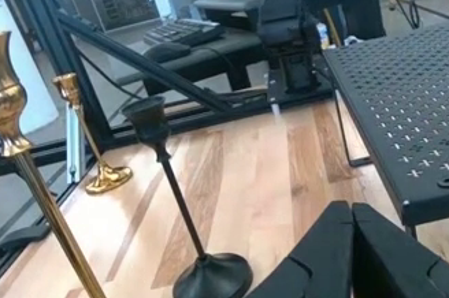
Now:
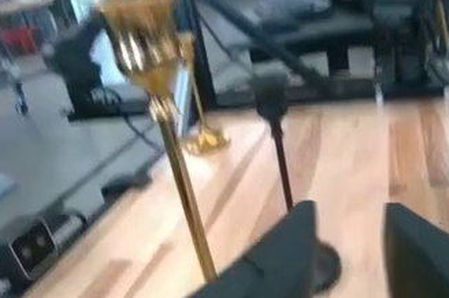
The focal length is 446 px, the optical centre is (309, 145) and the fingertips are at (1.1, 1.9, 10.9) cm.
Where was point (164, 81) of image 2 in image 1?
[13, 119]
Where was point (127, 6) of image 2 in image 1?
out of view
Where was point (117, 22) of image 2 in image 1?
out of view
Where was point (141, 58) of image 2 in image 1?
out of view
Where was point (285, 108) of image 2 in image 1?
[172, 131]
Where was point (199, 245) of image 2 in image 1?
[91, 287]
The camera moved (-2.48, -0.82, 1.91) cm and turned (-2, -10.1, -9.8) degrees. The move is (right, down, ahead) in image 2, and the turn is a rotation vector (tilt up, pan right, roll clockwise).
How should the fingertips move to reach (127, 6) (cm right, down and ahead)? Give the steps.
Same point in image 1: out of view, so can't triangulate
Estimated depth ~ 15.1 cm
Right of the camera = (x - centre x) * depth / focal length = (127 - 309) * 15.1 / 446 = -6.2 cm
Down from the camera = (y - centre y) * depth / focal length = (6 - 145) * 15.1 / 446 = -4.7 cm
Offset = (right, down, depth) - fingertips = (-6.2, -4.7, 15.1) - (1.1, 1.9, 10.9) = (-7.3, -6.6, 4.2) cm
Between the fingers? no
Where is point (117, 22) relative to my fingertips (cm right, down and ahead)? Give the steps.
Same point in image 1: out of view, so can't triangulate
Estimated depth ~ 15.1 cm
Right of the camera = (x - centre x) * depth / focal length = (117 - 309) * 15.1 / 446 = -6.5 cm
Down from the camera = (y - centre y) * depth / focal length = (22 - 145) * 15.1 / 446 = -4.2 cm
Offset = (right, down, depth) - fingertips = (-6.5, -4.2, 15.1) - (1.1, 1.9, 10.9) = (-7.6, -6.1, 4.2) cm
Between the fingers? no
